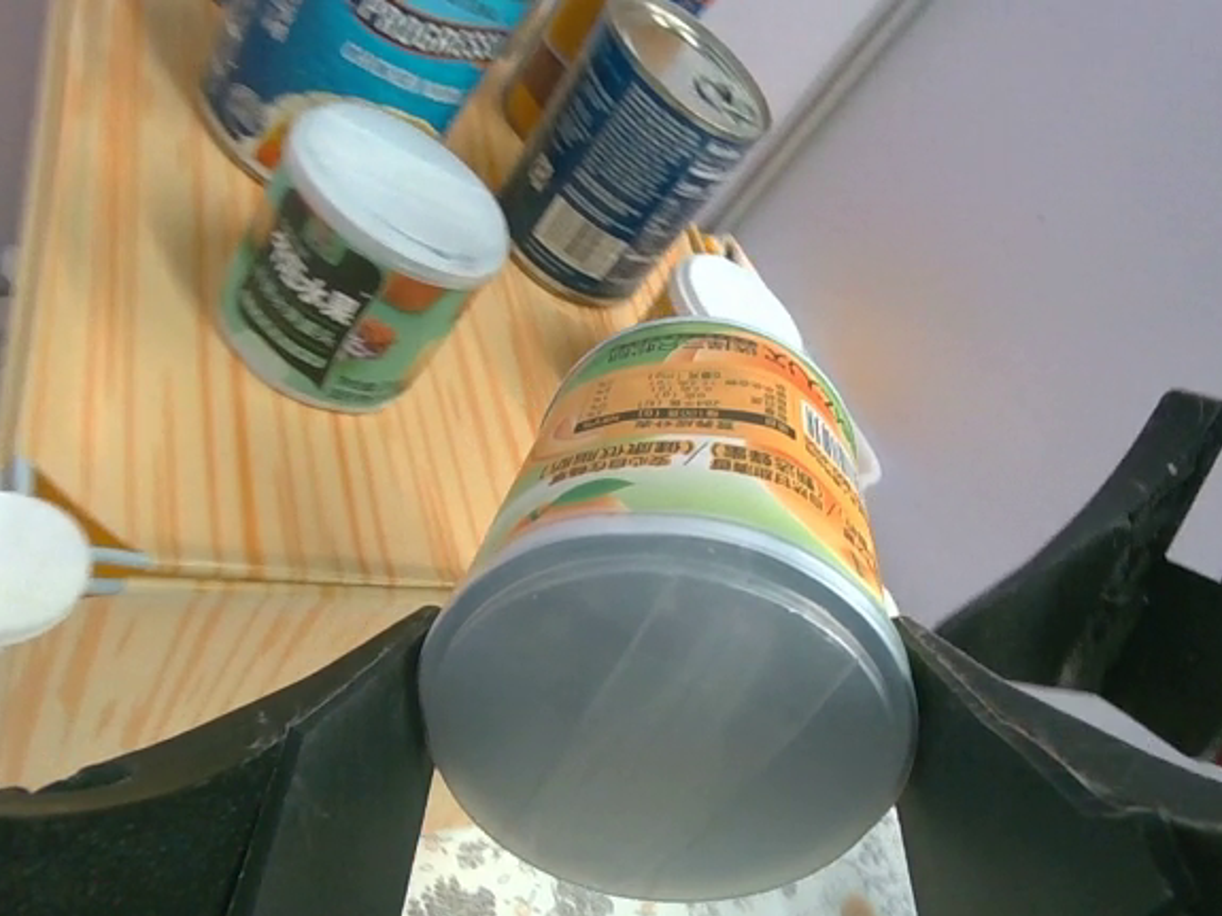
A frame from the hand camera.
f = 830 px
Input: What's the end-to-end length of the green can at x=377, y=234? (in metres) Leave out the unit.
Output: 0.093
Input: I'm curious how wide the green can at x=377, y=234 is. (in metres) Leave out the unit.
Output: 0.063
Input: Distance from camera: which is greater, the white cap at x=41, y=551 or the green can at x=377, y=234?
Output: green can
